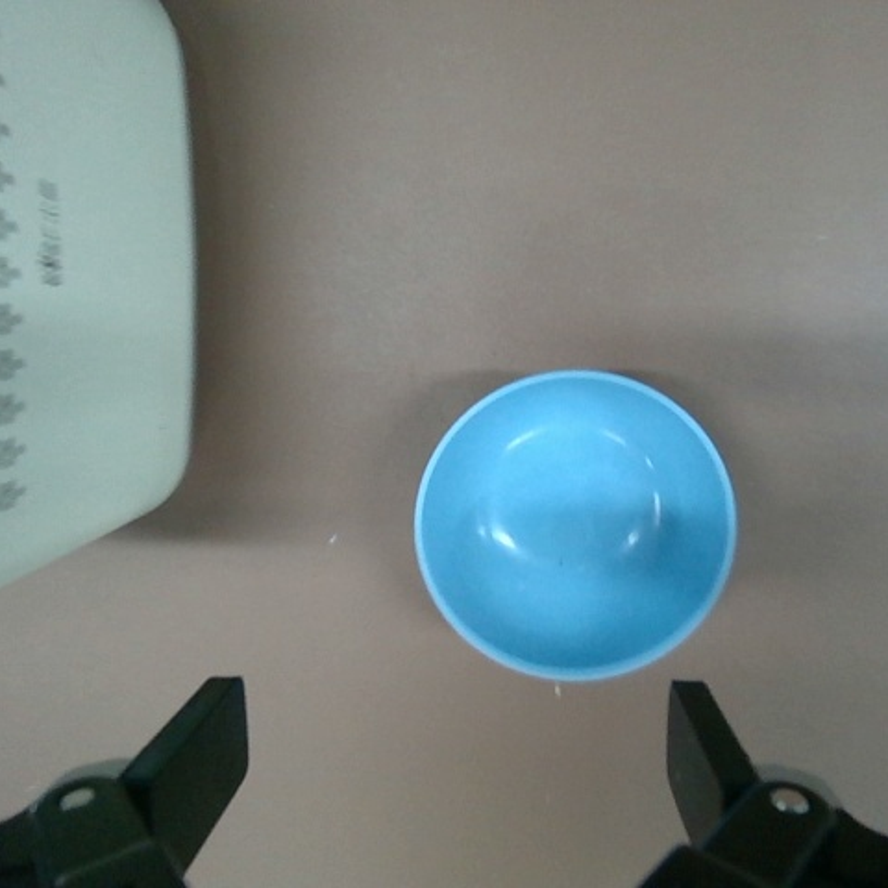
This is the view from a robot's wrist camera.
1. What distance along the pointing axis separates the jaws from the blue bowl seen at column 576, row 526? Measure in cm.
17.6
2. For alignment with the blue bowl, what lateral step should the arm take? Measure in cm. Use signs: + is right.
+4.5
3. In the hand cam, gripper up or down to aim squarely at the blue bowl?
up
